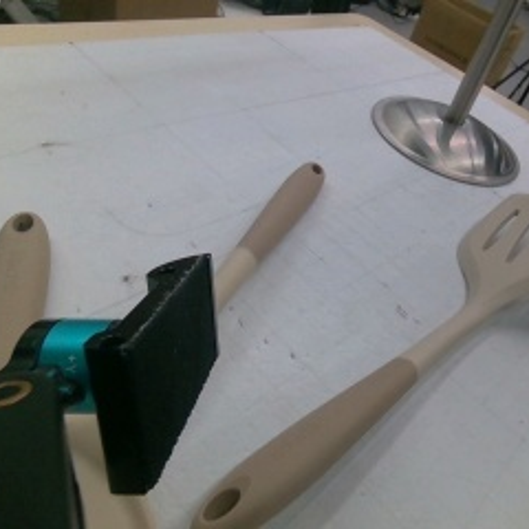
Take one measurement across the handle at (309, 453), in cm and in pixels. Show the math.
Real size ~ 2.0 cm
Endpoints: (289, 429), (324, 471)
Size in the image = sqrt((324 - 289)**2 + (471 - 429)**2) = 55 px
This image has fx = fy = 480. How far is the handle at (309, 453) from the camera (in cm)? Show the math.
Distance from the camera = focal length * real size / size in the image = 480 * 2.0 / 55 = 17.5 cm
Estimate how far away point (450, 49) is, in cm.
209.6
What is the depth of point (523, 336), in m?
0.284
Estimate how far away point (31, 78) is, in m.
0.329
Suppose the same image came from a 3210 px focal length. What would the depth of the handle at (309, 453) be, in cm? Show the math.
Distance from the camera = focal length * real size / size in the image = 3210 * 2.0 / 55 = 116.7 cm
